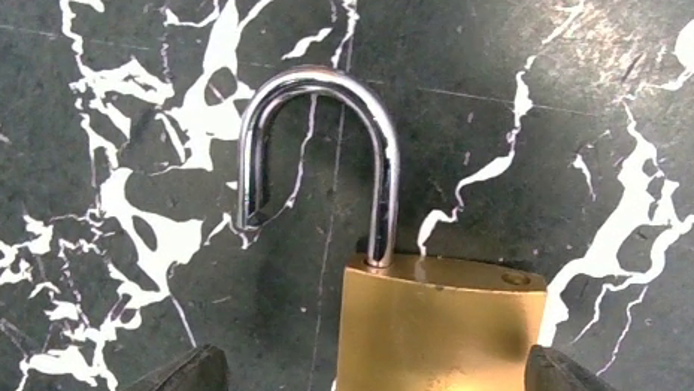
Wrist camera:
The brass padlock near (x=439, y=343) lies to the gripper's right.
